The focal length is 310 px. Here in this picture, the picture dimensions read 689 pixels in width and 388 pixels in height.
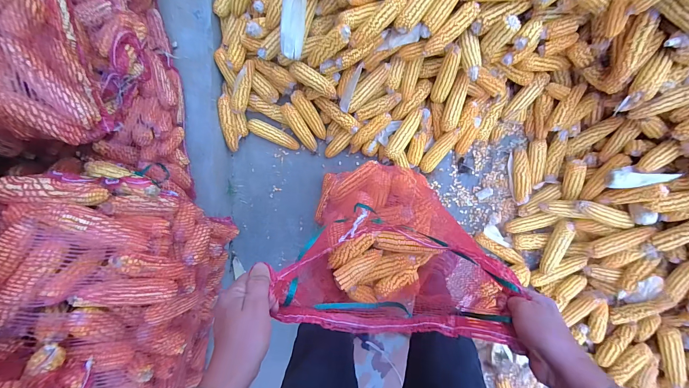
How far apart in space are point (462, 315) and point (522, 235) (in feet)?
2.30

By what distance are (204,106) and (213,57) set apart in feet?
0.46

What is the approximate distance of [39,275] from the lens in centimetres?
46.8

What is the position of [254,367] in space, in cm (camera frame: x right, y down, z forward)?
(-8.3, 16.0, 28.7)

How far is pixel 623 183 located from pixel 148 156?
1.21 meters

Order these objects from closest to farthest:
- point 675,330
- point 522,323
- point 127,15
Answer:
point 522,323
point 127,15
point 675,330

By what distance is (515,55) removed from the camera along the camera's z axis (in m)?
0.79

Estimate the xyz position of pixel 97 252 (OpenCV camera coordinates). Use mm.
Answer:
(-421, 100, 530)

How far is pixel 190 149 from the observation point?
94.0cm

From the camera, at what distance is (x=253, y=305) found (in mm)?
306

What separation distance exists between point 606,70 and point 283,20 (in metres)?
0.81

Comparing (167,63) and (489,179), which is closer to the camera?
(167,63)

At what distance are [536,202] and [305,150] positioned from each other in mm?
758

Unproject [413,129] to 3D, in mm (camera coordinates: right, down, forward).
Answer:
(213, -197, 954)

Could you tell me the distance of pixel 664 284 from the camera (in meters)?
0.84

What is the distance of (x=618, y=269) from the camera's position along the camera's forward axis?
889 millimetres

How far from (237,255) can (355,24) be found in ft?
2.75

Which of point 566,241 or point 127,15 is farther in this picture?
point 566,241

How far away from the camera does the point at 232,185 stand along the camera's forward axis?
1084 millimetres

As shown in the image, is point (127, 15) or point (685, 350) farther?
point (685, 350)

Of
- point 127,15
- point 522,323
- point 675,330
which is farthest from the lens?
point 675,330

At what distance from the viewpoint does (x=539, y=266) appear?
0.98 meters

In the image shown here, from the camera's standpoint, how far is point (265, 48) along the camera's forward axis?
0.85 metres
